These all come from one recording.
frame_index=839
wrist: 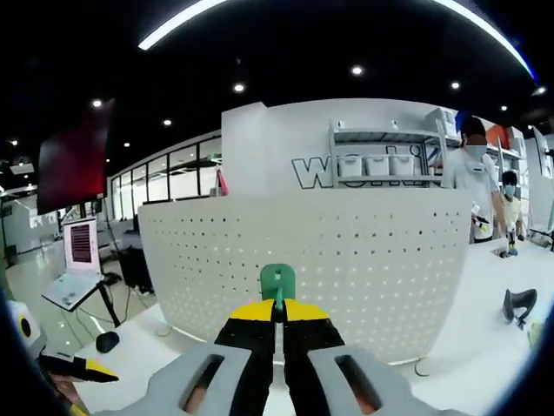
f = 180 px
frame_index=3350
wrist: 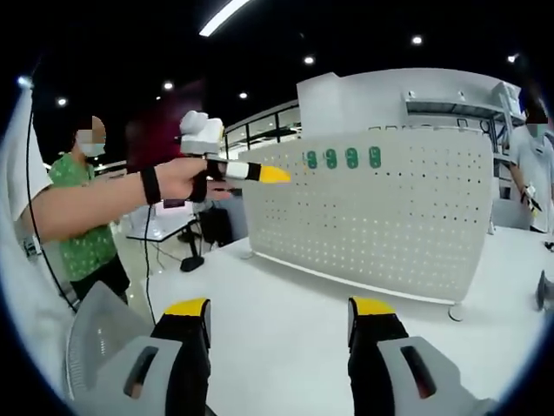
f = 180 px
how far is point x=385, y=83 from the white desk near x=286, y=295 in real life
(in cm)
Around 298.8 cm.

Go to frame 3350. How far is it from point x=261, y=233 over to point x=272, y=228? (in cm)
I'd say 6.6 cm.

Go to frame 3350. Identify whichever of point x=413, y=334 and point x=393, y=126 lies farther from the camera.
Point x=393, y=126 is the more distant one.

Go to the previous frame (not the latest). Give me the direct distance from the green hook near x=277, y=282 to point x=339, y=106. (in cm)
That's roughly 295.3 cm.

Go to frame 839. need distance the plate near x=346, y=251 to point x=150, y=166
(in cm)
Looks like 556.4 cm.

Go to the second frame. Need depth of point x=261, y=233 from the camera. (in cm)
It's about 62.6 cm away.

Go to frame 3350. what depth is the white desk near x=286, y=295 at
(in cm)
42.3 cm.

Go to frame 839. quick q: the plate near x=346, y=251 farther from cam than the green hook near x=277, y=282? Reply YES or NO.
YES

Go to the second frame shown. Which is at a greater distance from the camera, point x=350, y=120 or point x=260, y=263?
Point x=350, y=120 lies farther out.

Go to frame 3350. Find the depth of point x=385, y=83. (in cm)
Around 189.1 cm.

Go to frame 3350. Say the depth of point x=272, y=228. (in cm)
Estimated at 58.0 cm.

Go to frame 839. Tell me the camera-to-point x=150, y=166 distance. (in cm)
That's 423.4 cm.

